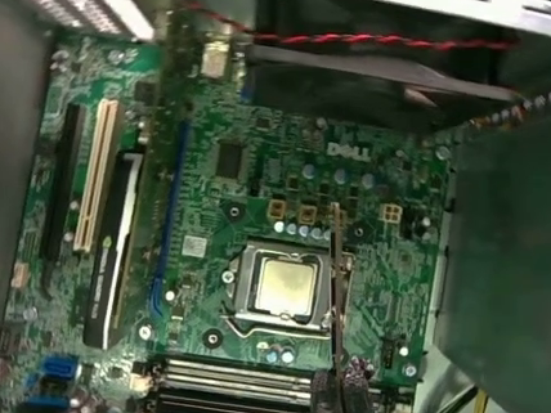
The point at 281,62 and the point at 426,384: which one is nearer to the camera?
The point at 281,62
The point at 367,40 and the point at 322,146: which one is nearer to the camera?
The point at 367,40
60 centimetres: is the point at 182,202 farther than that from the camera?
No
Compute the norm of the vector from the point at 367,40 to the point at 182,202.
17.7 centimetres
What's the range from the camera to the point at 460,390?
30.2 centimetres
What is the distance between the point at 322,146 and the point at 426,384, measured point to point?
16.2 centimetres
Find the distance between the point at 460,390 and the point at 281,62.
23.5 centimetres
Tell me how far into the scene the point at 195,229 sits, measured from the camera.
30.5 centimetres
